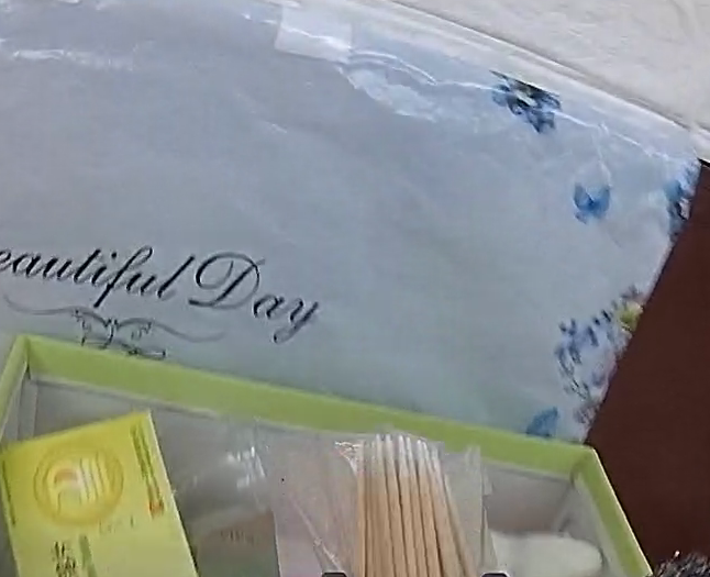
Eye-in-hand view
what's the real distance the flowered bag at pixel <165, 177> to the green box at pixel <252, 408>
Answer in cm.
Somewhere around 11 centimeters.
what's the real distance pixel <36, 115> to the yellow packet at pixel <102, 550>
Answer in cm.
Somewhere around 17 centimeters.
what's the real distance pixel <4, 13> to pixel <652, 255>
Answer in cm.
Somewhere around 30 centimeters.
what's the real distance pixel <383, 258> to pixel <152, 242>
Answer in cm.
Somewhere around 10 centimeters.
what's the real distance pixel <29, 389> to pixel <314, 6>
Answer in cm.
Somewhere around 20 centimeters.
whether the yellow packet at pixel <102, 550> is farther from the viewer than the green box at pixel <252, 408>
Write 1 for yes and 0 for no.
0
